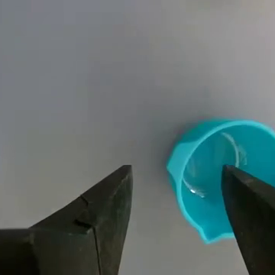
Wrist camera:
**Which way is the teal cup seen at (264, 159) from the fingertips, left or right, and how far?
A) left by 58 mm B) right by 58 mm**
B

**The teal cup seen at (264, 159) is how far from the camera?
A) 163 mm B) 78 mm**
A

